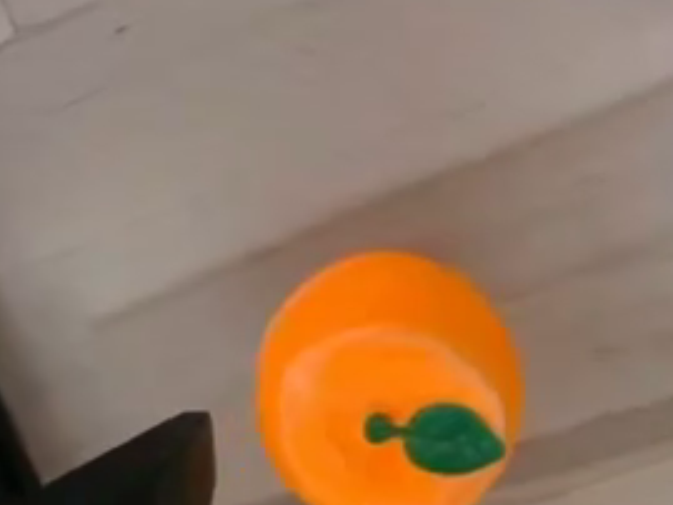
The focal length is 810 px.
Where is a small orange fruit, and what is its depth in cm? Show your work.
Pixel: (394, 396)
Endpoints: (256, 392), (524, 392)
Size in pixels = 524 - 256 = 268 px
Actual size ≈ 4.5 cm
Depth = focal length · actual size / size in pixels = 810 · 4.5 / 268 = 13.6 cm
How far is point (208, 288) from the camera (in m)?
0.165
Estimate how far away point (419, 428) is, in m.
0.129
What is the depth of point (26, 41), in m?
0.158
